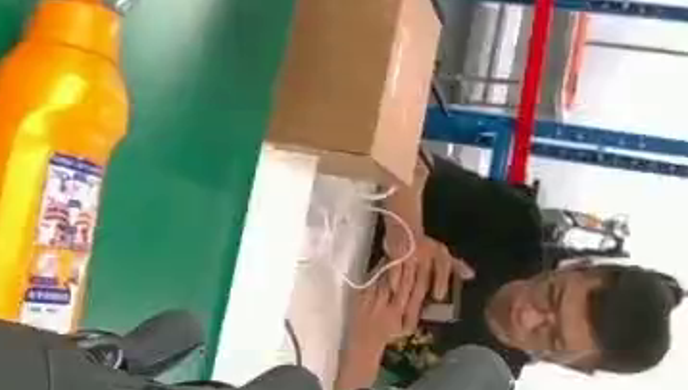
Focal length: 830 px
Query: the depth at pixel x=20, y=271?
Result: 440 mm
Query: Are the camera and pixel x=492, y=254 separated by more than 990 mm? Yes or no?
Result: Yes
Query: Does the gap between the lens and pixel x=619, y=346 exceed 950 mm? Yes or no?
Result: Yes
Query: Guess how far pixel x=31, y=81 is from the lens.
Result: 452 mm
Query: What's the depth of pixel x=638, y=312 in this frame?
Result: 1307 mm
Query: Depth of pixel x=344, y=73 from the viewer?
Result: 886 mm
